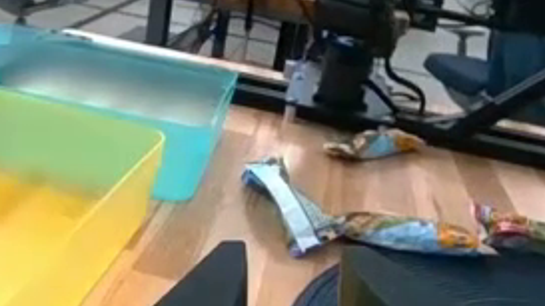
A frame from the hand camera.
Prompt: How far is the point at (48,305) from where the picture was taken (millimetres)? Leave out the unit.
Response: 318

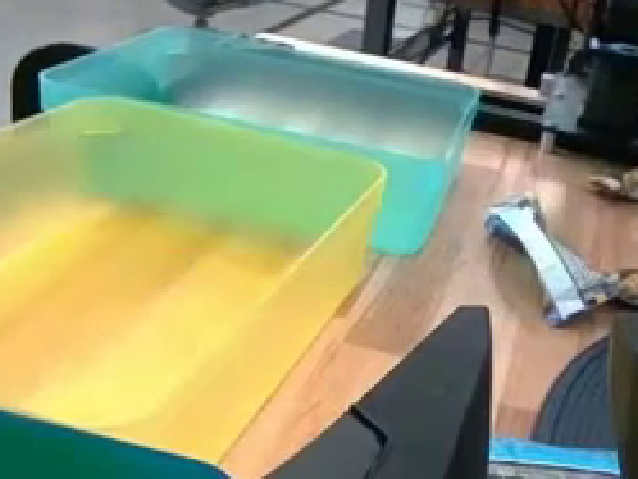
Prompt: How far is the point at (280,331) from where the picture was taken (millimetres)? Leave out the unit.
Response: 369

